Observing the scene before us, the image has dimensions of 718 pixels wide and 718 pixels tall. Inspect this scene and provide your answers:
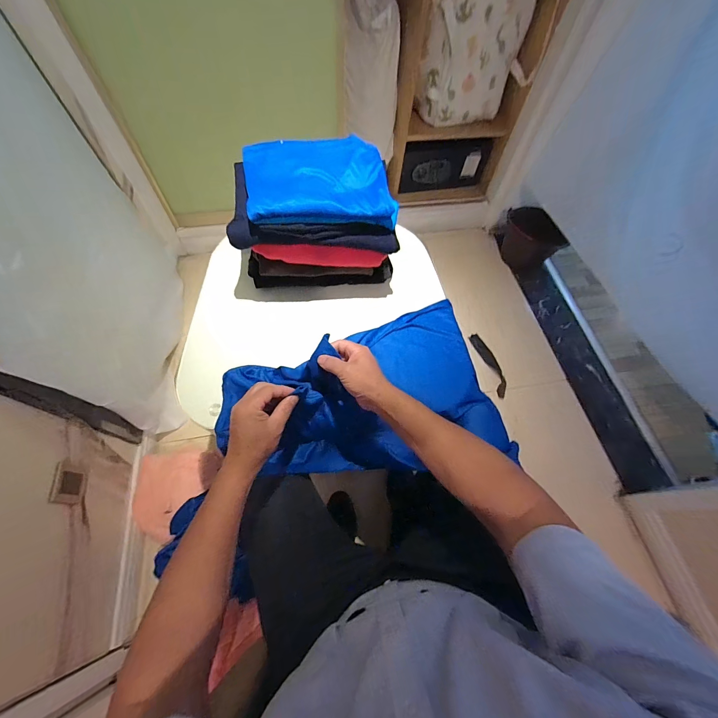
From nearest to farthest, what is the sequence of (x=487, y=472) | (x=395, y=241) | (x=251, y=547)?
1. (x=487, y=472)
2. (x=251, y=547)
3. (x=395, y=241)

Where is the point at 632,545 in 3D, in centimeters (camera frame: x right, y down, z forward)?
(86.8, 59.3, 100.9)

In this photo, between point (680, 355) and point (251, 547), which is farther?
point (680, 355)

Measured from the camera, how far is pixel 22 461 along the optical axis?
650 mm

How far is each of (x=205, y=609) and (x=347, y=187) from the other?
2.149 feet

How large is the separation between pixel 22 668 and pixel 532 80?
220.4 centimetres

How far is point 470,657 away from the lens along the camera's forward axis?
26.4cm

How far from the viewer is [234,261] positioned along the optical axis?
2.539 ft

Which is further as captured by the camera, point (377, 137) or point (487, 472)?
point (377, 137)

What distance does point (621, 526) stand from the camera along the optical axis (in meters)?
1.03

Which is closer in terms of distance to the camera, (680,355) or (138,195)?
(680,355)

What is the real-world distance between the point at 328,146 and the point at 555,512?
70.1cm

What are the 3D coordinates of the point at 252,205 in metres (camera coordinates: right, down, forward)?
(-0.185, -0.267, 0.551)

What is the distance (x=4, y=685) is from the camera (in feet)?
1.89

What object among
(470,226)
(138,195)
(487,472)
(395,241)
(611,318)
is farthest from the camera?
(470,226)

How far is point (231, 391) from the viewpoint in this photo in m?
0.60

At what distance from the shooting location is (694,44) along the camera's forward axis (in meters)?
0.85

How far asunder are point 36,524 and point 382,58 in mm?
1702

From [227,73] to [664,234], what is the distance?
1594mm

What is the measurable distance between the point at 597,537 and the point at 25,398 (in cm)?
165.3

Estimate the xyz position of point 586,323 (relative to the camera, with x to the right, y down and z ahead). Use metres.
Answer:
(1.043, -0.163, 1.455)

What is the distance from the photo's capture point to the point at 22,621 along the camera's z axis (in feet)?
2.04

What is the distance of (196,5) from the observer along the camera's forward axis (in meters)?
1.05
